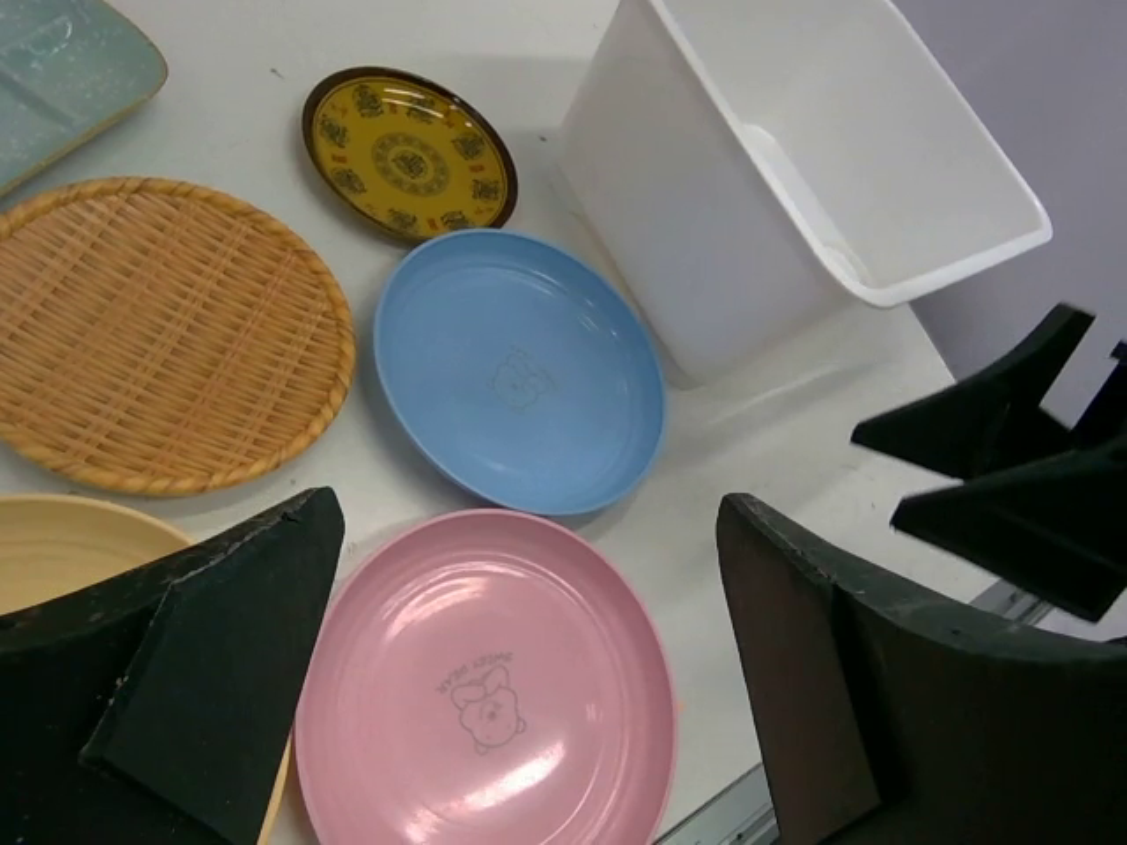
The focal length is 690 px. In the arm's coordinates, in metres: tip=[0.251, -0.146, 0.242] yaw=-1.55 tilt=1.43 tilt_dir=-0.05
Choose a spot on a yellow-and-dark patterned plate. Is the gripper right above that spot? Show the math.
Yellow-and-dark patterned plate: at (409, 154)
Spot straight below the gripper: (311, 677)
Error right in the picture ≈ 0.001 m
Error up in the picture ≈ 0.349 m
Picture right, in the arm's axes = (cos(yaw), sin(yaw)) = (cos(-1.55), sin(-1.55)) = (0.021, -1.000)
Picture up, in the arm's axes = (-sin(yaw), cos(yaw)) = (1.000, 0.021)
Move = error right × picture right + error up × picture up = 0.001 × (0.021, -1.000) + 0.349 × (1.000, 0.021) = (0.349, 0.006) m
Goal = tip + move = (0.251, -0.146) + (0.349, 0.006) = (0.600, -0.140) m
Distance to move = √(0.349² + 0.006²) = 0.349 m
Lined up (within 0.02 m)? 0.349 ≥ 0.02, so no
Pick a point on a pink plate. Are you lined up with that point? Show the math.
Pink plate: at (486, 703)
Spot straight below the gripper: (311, 677)
Error right in the picture ≈ 0.090 m
Error up in the picture ≈ -0.004 m
Picture right, in the arm's axes = (cos(yaw), sin(yaw)) = (cos(-1.55), sin(-1.55)) = (0.021, -1.000)
Picture up, in the arm's axes = (-sin(yaw), cos(yaw)) = (1.000, 0.021)
Move = error right × picture right + error up × picture up = 0.090 × (0.021, -1.000) + (-0.004) × (1.000, 0.021) = (-0.002, -0.090) m
Goal = tip + move = (0.251, -0.146) + (-0.002, -0.090) = (0.249, -0.236) m
Distance to move = √((-0.002)² + (-0.090)²) = 0.090 m
Lined up (within 0.02 m)? 0.090 ≥ 0.02, so no
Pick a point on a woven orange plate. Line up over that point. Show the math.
Woven orange plate: at (178, 344)
Spot straight below the gripper: (311, 677)
Error right in the picture ≈ -0.096 m
Error up in the picture ≈ 0.149 m
Picture right, in the arm's axes = (cos(yaw), sin(yaw)) = (cos(-1.55), sin(-1.55)) = (0.021, -1.000)
Picture up, in the arm's axes = (-sin(yaw), cos(yaw)) = (1.000, 0.021)
Move = error right × picture right + error up × picture up = -0.096 × (0.021, -1.000) + 0.149 × (1.000, 0.021) = (0.147, 0.099) m
Goal = tip + move = (0.251, -0.146) + (0.147, 0.099) = (0.398, -0.047) m
Distance to move = √(0.147² + 0.099²) = 0.177 m
Already lined up (within 0.02 m)? 0.177 ≥ 0.02, so no
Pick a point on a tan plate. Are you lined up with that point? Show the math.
Tan plate: at (64, 544)
Spot straight below the gripper: (311, 677)
Error right in the picture ≈ -0.113 m
Error up in the picture ≈ 0.041 m
Picture right, in the arm's axes = (cos(yaw), sin(yaw)) = (cos(-1.55), sin(-1.55)) = (0.021, -1.000)
Picture up, in the arm's axes = (-sin(yaw), cos(yaw)) = (1.000, 0.021)
Move = error right × picture right + error up × picture up = -0.113 × (0.021, -1.000) + 0.041 × (1.000, 0.021) = (0.039, 0.114) m
Goal = tip + move = (0.251, -0.146) + (0.039, 0.114) = (0.290, -0.032) m
Distance to move = √(0.039² + 0.114²) = 0.120 m
Lined up (within 0.02 m)? 0.120 ≥ 0.02, so no
